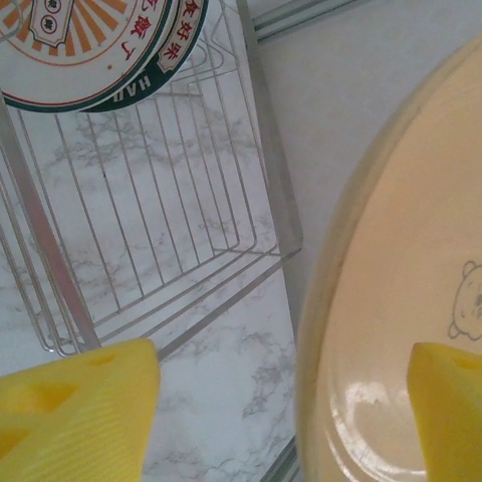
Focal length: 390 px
From the lens, the yellow plate seen at (462,222) is about 14 centimetres away.
Measured left/right from the fingertips, the yellow plate seen at (462,222) sits 6 centimetres to the right.
